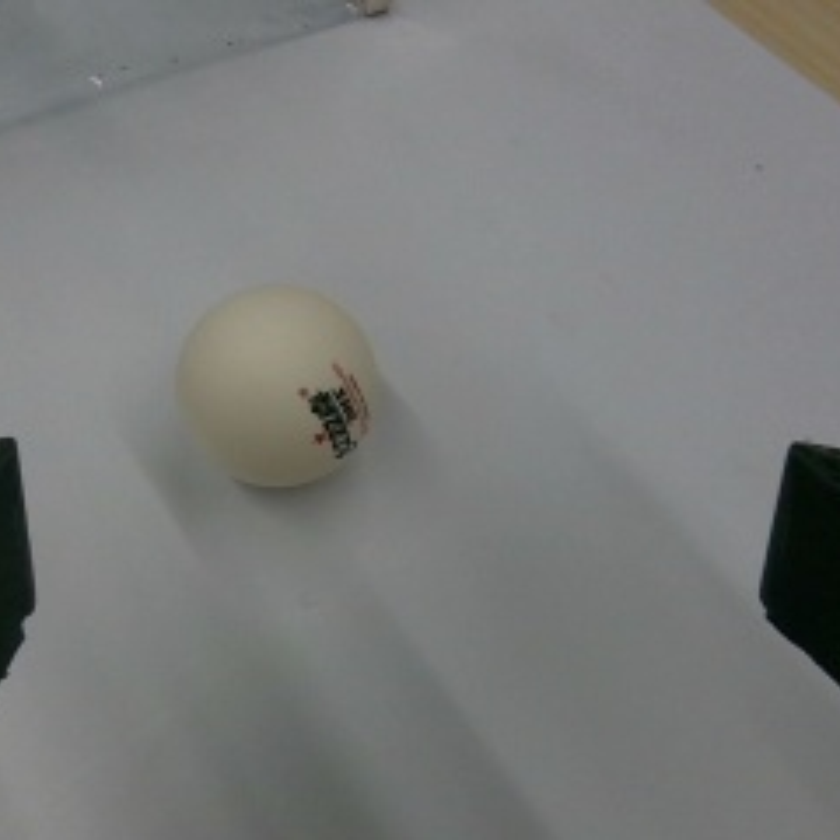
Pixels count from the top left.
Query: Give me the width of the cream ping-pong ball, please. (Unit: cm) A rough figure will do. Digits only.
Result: 4
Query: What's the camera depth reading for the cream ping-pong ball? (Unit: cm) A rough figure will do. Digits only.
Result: 13
